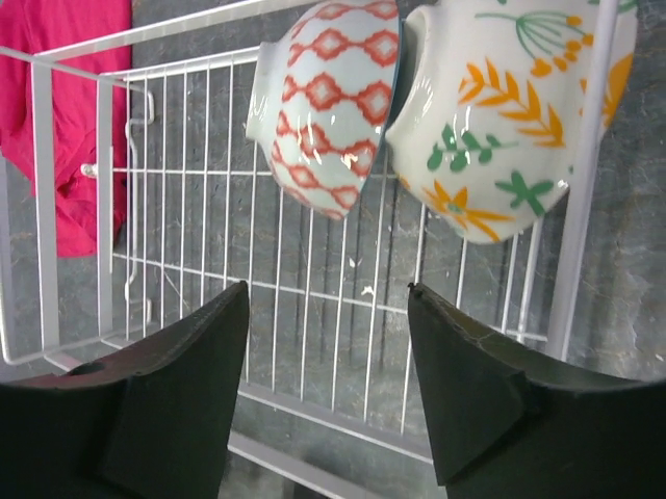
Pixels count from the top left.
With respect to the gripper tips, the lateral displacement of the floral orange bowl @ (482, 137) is 2 in right.
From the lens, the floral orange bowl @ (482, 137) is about 5 in away.
